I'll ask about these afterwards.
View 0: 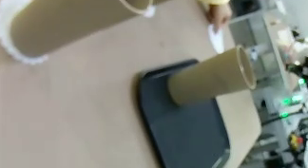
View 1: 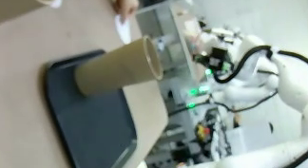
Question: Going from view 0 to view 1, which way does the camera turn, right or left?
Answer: Right

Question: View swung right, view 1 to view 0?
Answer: No

